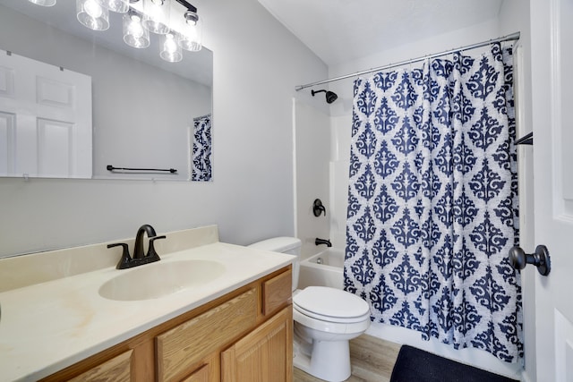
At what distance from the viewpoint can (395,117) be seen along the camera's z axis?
5.64ft

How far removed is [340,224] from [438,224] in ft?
3.59

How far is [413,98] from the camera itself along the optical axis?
5.52ft

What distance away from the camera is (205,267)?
1.04 metres

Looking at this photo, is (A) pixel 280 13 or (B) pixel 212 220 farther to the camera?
(A) pixel 280 13

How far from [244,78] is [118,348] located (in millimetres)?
1531

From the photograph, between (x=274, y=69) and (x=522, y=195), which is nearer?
(x=522, y=195)

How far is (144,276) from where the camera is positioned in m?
0.95

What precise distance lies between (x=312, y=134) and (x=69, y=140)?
1.82m

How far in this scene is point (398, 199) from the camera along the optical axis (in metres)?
1.70

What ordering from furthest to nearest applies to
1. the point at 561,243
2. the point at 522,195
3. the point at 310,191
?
1. the point at 310,191
2. the point at 522,195
3. the point at 561,243

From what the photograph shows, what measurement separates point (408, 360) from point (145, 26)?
7.85 feet

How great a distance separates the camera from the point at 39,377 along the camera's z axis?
416 millimetres

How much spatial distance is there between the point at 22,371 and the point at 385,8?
241 centimetres

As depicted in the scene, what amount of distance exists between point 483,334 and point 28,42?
2.57 metres

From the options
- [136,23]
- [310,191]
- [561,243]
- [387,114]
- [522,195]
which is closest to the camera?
[561,243]

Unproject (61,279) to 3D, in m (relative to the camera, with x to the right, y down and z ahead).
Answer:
(-0.76, 0.30, 0.83)

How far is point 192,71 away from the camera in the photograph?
4.28ft

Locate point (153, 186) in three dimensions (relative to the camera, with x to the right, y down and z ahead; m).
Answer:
(-0.62, -0.02, 1.14)

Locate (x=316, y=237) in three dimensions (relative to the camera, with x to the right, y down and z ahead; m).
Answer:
(0.29, 0.45, 2.39)

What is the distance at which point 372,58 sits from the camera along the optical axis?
7.98 ft

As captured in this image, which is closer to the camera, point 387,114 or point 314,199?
point 387,114

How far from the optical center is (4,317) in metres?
0.59
